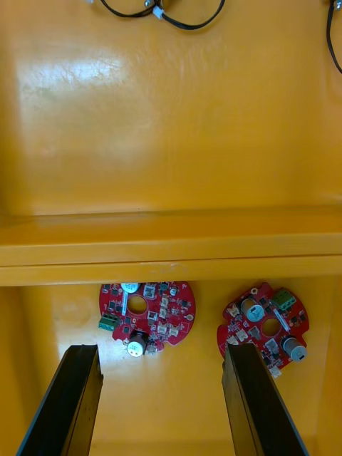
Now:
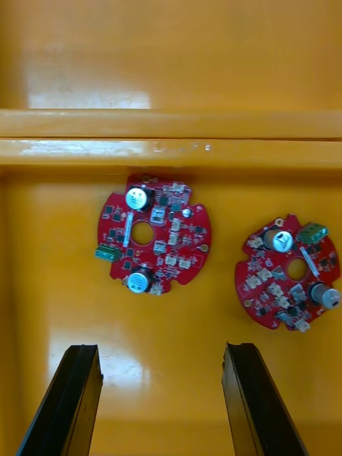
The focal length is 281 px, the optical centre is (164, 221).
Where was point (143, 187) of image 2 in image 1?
hidden
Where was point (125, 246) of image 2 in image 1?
[123, 314]
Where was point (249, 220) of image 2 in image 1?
[229, 288]
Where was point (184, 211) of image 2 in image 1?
[171, 290]
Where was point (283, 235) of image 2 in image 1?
[255, 308]
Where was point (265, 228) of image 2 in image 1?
[242, 297]
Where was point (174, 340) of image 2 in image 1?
[169, 382]
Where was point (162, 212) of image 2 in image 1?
[152, 289]
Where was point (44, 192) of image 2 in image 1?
hidden
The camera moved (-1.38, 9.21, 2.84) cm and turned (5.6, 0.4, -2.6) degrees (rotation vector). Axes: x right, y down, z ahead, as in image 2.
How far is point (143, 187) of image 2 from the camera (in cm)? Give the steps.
Match in image 1: hidden, so can't triangulate
Depth by eye ≈ 21.8 cm
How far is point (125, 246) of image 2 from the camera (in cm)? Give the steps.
Match in image 1: (123, 314)
Lens distortion: small
With the camera's turn undone = (123, 314) rotated by (-5.6, -0.4, 2.6) degrees = (114, 344)
Disparity in y = 344 - 246 = 98 px
Pixels from centre = 344 - 221 = 123 px
Depth = (focal length · move down - pixels from centre · move ahead) / disparity = (281 · 9.21 - 123 · 2.84) / 98 = (2588.01 - 349.32) / 98 = 2238.69 / 98 = 22.8 cm
